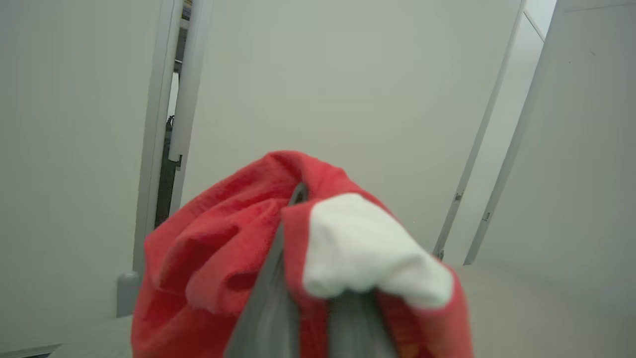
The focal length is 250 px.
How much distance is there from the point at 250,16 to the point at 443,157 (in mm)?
832

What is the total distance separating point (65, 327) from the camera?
459 millimetres

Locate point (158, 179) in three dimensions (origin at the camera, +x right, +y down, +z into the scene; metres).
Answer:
(-0.313, 0.003, 0.481)

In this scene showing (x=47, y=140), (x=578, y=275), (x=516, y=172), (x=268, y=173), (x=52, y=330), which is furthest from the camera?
(x=516, y=172)

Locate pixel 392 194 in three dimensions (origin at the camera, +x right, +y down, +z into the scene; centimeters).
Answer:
(27.0, 5.7, 85.6)

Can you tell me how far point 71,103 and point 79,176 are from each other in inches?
4.89

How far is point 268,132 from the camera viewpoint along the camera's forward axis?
1.835ft

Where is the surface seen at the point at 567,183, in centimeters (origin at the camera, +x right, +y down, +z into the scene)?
(82.3, 1.7, 75.5)

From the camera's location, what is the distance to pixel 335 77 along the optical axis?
0.600 meters

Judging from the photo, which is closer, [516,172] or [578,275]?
[578,275]

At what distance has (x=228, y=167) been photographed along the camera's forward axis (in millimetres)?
538

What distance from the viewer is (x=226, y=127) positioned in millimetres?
510

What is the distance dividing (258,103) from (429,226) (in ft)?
2.958

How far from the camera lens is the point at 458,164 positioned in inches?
40.26

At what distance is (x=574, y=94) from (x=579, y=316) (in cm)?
67.9

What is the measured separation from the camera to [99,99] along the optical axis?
392 mm

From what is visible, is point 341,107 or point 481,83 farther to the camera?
point 481,83

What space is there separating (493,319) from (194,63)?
0.734 m

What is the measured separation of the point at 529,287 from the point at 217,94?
924 mm

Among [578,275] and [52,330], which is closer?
[52,330]

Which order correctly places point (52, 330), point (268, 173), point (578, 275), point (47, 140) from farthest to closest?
point (578, 275) > point (52, 330) > point (47, 140) > point (268, 173)

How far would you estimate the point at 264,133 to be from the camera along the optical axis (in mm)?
554

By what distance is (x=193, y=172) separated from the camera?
1.656ft
